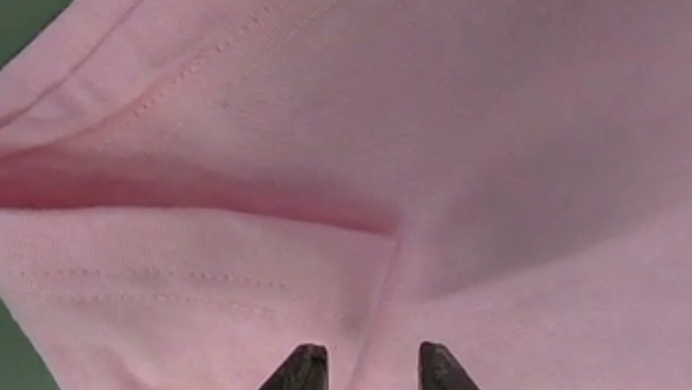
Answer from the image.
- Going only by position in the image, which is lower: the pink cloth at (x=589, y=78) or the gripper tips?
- the gripper tips
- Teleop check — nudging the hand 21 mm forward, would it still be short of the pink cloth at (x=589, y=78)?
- yes
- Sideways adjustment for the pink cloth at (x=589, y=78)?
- 38 mm right
